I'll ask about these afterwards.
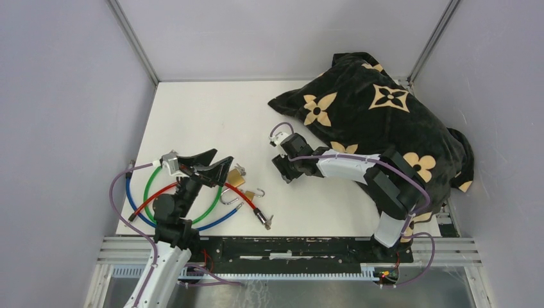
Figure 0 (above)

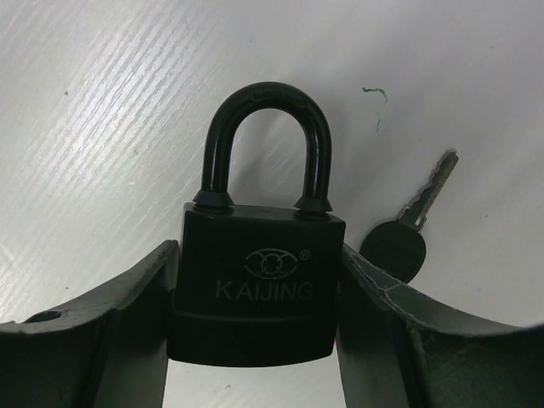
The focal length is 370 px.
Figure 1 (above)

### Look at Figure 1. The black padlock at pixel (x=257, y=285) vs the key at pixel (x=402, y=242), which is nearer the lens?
the black padlock

